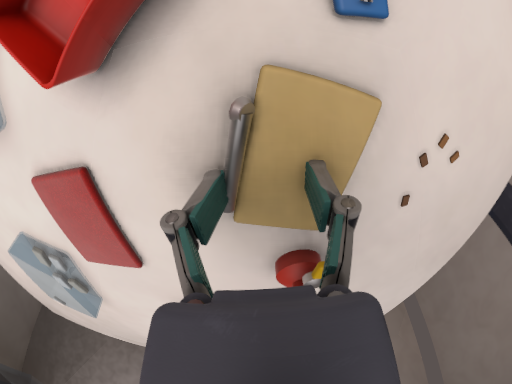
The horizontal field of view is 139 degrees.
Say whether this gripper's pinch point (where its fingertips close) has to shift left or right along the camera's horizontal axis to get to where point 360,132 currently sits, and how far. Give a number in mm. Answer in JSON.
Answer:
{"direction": "right", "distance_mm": 64}

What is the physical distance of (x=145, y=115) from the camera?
0.385 ft

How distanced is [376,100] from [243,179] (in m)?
0.102

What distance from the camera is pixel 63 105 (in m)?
0.102

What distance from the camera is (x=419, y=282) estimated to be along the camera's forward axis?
0.316 metres

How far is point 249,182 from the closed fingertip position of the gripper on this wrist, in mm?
11

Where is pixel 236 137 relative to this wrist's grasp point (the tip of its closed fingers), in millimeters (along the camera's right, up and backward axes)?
(-14, 27, 22)

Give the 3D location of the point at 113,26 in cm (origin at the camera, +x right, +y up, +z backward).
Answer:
(-7.5, 8.7, -6.8)

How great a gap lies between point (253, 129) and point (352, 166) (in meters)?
0.074

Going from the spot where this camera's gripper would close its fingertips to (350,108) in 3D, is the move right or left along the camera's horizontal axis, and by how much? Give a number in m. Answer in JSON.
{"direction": "right", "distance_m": 0.053}

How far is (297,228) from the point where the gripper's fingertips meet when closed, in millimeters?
60

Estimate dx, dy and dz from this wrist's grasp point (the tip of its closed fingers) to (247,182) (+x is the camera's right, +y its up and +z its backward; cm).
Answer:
(-0.9, 0.3, -0.7)

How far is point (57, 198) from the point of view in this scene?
14.4 centimetres

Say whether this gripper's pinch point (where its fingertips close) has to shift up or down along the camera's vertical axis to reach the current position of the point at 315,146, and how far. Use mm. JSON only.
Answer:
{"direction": "up", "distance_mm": 26}

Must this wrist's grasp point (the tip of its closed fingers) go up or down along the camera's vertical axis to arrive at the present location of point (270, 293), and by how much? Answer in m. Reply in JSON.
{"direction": "down", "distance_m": 0.034}

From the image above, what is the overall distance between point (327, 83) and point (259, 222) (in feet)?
0.372

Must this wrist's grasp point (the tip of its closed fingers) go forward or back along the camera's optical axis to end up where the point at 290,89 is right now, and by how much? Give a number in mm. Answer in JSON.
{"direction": "back", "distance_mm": 31}

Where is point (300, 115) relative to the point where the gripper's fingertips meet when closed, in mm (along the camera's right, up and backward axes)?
(22, 41, 22)

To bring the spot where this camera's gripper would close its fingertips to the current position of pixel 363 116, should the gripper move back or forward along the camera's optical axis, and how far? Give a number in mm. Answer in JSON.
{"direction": "back", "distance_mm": 22}

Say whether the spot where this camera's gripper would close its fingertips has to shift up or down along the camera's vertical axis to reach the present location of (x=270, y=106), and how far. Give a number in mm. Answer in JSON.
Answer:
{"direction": "up", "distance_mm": 45}
